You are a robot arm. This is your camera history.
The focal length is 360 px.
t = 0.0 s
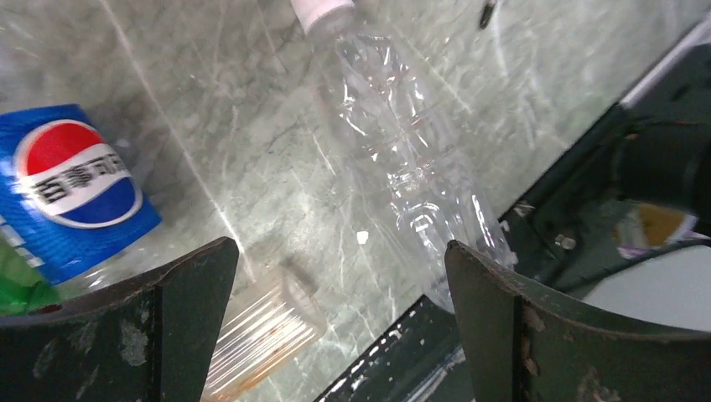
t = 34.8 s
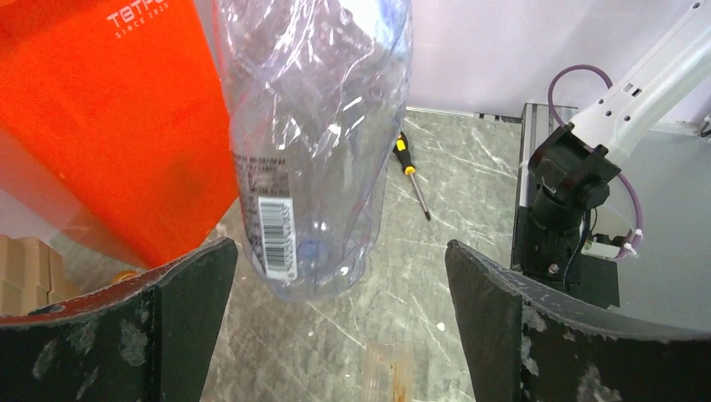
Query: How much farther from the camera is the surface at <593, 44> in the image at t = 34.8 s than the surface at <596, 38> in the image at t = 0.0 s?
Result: 32.8 cm
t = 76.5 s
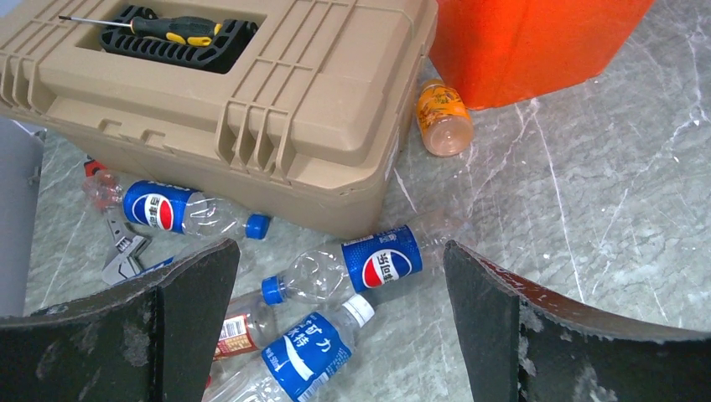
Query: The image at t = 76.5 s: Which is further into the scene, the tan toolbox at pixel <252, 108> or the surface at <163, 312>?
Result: the tan toolbox at pixel <252, 108>
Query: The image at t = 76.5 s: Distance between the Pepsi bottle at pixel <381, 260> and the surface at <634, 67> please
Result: 50.1 cm
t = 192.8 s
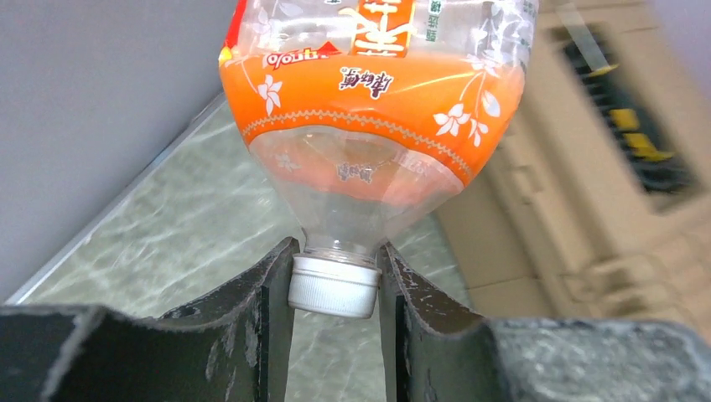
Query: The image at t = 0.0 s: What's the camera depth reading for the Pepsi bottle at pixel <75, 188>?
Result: 16.3 cm
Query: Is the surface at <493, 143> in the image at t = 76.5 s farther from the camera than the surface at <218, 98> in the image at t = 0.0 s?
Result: yes
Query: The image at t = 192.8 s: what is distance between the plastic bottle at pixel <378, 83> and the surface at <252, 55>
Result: 4.4 cm
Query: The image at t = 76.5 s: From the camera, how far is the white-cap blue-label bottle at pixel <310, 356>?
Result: 33.4 cm
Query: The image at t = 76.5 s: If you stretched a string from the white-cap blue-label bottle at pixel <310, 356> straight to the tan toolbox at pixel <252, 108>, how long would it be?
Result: 22.4 cm
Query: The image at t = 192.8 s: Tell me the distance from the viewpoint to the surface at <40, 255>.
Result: 32.0 cm
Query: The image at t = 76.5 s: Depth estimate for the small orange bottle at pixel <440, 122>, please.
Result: 43.6 cm
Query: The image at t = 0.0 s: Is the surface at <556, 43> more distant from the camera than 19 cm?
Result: yes
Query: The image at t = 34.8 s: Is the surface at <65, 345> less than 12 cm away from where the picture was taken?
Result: yes
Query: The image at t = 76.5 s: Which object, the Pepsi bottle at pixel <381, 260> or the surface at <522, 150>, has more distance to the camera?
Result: the surface at <522, 150>
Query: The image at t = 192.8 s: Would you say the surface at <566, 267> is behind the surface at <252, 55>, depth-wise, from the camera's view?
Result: yes
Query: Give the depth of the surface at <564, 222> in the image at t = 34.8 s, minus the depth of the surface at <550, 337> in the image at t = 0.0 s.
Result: 40.2 cm
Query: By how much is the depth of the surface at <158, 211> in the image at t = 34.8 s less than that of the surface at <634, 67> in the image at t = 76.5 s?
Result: 7.7 cm
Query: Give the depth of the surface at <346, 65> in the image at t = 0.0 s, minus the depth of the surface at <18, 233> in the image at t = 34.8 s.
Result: -32.8 cm
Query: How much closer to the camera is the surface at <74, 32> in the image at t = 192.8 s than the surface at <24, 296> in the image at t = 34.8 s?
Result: 6.6 cm
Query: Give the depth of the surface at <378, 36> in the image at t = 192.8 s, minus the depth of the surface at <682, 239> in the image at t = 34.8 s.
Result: -37.3 cm
